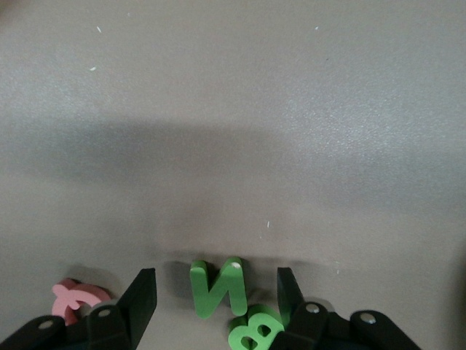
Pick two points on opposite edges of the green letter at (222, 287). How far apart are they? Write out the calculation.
True span: about 2.9 cm
Endpoints: (192, 290), (244, 285)
Span in the image = sqrt((244 - 192)^2 + (290 - 285)^2) = 52 px
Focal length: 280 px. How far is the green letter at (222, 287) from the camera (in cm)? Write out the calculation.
Distance = focal length * true span / span in the image = 280 * 2.9 / 52 = 15.6 cm
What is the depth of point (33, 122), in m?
0.154
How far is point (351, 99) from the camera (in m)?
0.147
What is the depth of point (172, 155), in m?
0.154
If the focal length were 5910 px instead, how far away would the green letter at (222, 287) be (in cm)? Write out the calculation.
Distance = focal length * true span / span in the image = 5910 * 2.9 / 52 = 329.6 cm
